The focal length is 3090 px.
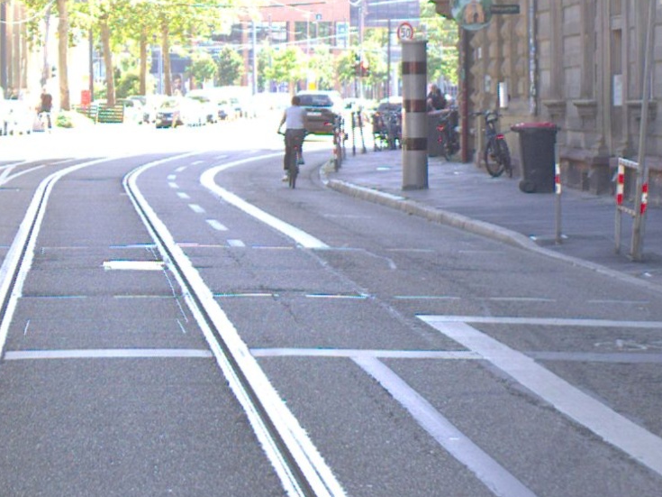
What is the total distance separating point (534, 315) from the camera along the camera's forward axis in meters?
21.7

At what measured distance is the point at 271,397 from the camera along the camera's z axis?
1587 centimetres

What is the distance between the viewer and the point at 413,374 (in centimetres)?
1699

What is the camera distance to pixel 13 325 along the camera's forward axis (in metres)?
20.3

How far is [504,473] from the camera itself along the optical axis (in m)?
12.5

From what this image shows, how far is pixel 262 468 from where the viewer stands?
12.7 meters

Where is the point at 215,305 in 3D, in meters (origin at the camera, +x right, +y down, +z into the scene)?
(-0.83, 0.40, 22.21)

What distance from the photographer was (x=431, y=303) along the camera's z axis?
22796 millimetres

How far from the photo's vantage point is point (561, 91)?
51.4 m

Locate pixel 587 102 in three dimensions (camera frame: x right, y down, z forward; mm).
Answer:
(4030, -2278, 48756)

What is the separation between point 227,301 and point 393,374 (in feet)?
19.2

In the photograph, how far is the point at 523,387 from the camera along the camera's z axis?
16.3 m

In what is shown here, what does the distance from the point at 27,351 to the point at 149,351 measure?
2.50 feet

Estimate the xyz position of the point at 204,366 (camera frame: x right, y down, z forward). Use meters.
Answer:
(-0.71, 0.66, 17.33)
